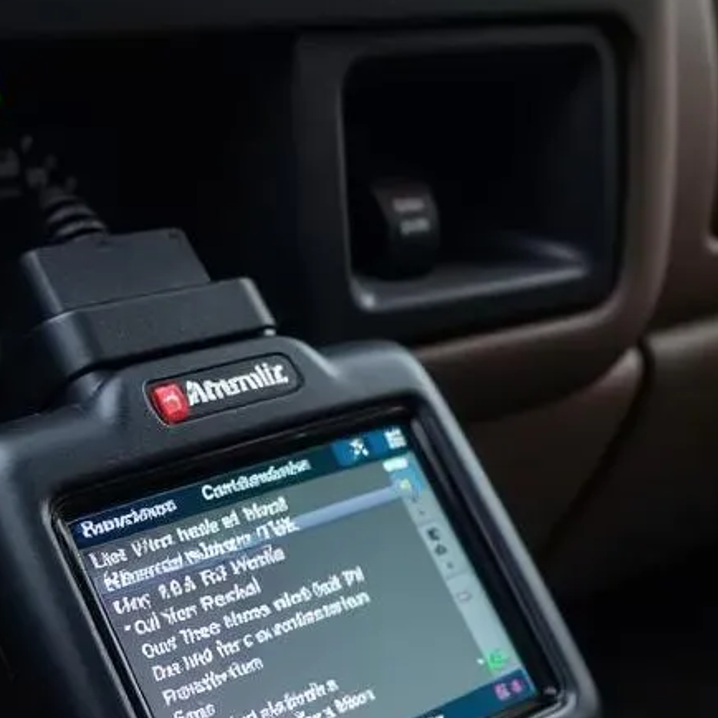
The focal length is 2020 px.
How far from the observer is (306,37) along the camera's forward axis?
78 centimetres

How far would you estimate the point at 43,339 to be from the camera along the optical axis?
2.19ft

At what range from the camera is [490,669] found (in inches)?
27.5

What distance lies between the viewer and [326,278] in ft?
2.64

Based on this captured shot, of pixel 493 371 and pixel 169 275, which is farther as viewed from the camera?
pixel 493 371

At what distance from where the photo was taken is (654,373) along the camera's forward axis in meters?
1.06

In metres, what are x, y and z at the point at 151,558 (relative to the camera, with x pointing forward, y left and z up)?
(0.62, 0.06, -0.06)

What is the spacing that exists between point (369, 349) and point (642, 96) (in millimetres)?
233

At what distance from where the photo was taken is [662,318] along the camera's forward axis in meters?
1.05

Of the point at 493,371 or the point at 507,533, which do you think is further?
the point at 493,371

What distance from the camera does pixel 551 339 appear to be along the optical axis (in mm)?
910

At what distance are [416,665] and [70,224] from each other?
211 millimetres

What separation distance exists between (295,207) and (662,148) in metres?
0.20

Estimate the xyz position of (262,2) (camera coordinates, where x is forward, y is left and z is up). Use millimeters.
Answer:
(751, 35, 130)

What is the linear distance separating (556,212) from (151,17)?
262 millimetres

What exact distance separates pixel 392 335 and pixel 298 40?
128mm

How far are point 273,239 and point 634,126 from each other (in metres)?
0.19

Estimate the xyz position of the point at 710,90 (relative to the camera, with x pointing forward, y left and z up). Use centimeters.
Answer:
(100, -17, 13)

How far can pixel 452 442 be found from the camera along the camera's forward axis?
0.73m

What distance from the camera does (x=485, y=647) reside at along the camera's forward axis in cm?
70
